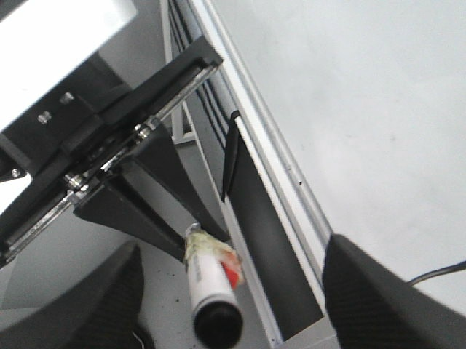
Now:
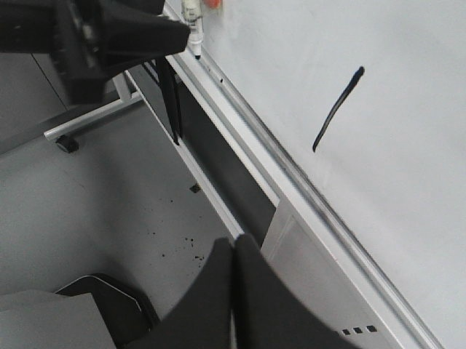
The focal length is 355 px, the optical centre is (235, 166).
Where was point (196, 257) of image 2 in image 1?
hidden
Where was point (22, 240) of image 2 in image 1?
[50, 252]
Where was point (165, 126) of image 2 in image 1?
[216, 182]
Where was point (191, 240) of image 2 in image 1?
hidden
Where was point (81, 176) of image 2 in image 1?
hidden
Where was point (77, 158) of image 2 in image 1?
hidden
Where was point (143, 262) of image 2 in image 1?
[158, 304]
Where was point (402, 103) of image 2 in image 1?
out of view
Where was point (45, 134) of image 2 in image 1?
hidden
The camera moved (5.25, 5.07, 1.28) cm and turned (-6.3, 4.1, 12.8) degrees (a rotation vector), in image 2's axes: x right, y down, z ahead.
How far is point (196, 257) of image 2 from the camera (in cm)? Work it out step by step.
Match in image 1: hidden, so can't triangulate
Estimated depth ≈ 111.1 cm
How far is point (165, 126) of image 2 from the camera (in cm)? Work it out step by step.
Match in image 1: (216, 182)
Lens distortion: small
With the camera's turn undone = (216, 182) rotated by (6.3, -4.1, -12.8) degrees = (190, 150)
Shift in x = 190 − 165 = 25 px
Pixels from centre = 190 − 235 = -45 px
Depth = (focal length × move right − pixels from centre × move ahead) / shift = (355 × 5.25 − (-45) × 1.28) / 25 = (1863.75 − (-57.6)) / 25 = 1921.35 / 25 = 76.9 cm
